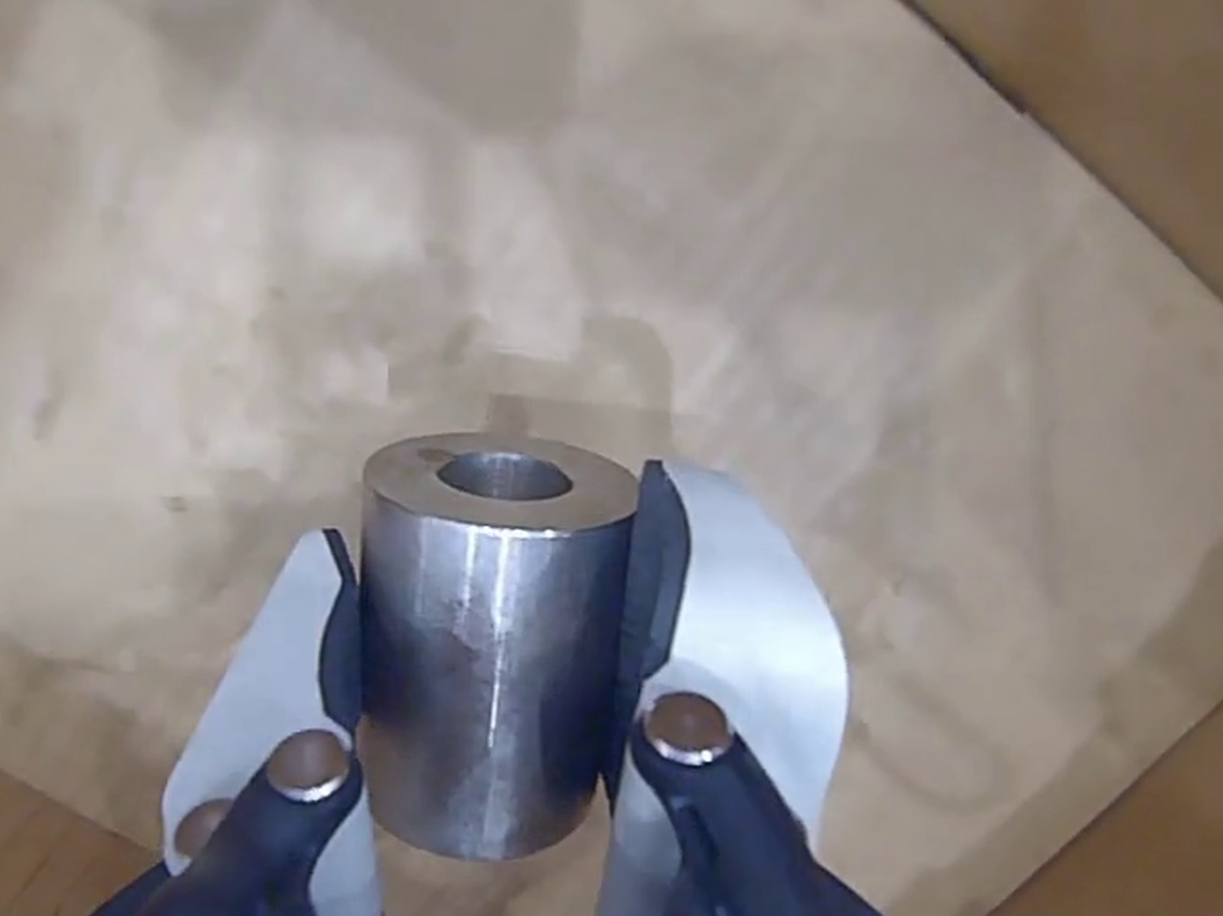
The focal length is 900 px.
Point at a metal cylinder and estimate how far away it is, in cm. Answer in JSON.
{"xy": [497, 547], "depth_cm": 10.7}
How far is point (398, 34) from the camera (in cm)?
18.1
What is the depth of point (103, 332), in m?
0.20
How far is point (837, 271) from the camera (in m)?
0.19
